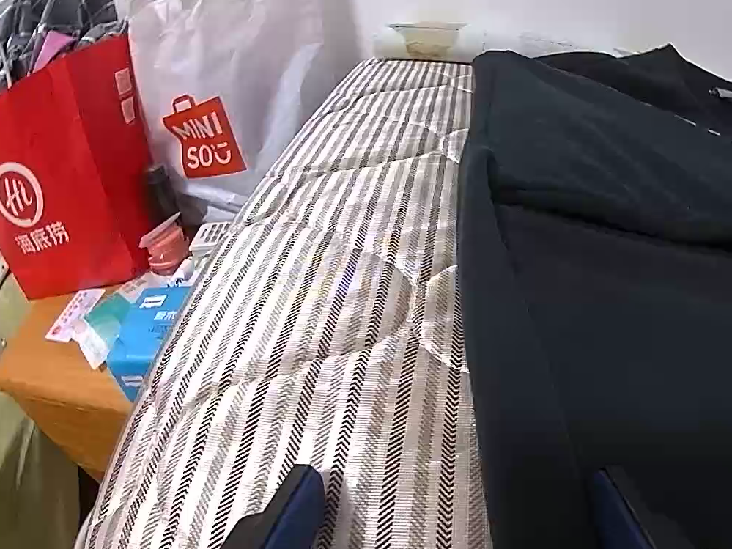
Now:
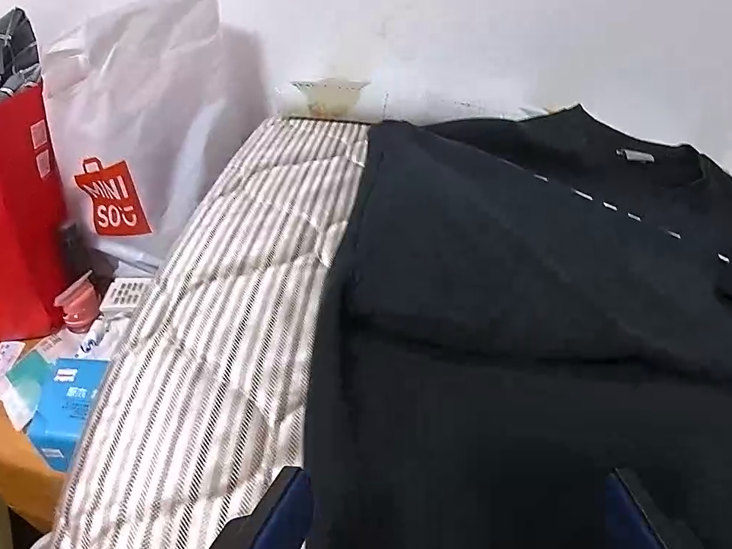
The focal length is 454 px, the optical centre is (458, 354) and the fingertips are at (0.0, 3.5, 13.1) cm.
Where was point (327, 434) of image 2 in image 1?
[491, 279]
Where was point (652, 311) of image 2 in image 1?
out of view
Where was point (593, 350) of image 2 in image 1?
[731, 234]
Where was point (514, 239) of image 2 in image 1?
[638, 141]
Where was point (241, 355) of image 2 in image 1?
[373, 226]
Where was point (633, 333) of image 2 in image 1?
out of view
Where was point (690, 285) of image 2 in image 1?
out of view
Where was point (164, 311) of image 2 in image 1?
[281, 196]
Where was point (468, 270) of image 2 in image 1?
[603, 159]
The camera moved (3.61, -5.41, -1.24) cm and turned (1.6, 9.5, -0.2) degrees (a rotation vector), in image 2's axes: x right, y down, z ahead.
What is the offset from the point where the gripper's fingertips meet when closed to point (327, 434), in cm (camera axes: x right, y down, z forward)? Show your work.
Same point in image 1: (491, 279)
Lens distortion: small
With the camera's turn undone = (491, 279) rotated by (-1.6, -9.5, 0.2) degrees = (416, 292)
Disparity in y = 292 − 434 = -142 px
Pixels from centre = 292 − 354 = -62 px
Depth = (focal length × move down − pixels from centre × move ahead) ÷ disparity = (454 × (-5.41) − (-62) × (-1.24)) ÷ (-142) = (-2456.14 − 76.88) ÷ (-142) = -2533.02 ÷ (-142) = 17.8 cm
Right of the camera ≈ -5.4 cm
Down from the camera ≈ 3.3 cm
From the fingertips = (right, down, depth) − fingertips = (-5.4, 3.3, 17.8) − (0.0, 3.5, 13.1) = (-5.4, -0.2, 4.7) cm
Between the fingers? no
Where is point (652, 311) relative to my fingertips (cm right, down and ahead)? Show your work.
Same point in image 1: out of view, so can't triangulate
Depth by eye ≈ 26.3 cm
Right of the camera ≈ 12.1 cm
Down from the camera ≈ -2.6 cm
From the fingertips = (right, down, depth) − fingertips = (12.1, -2.6, 26.3) − (0.0, 3.5, 13.1) = (12.1, -6.1, 13.2) cm
Between the fingers? no
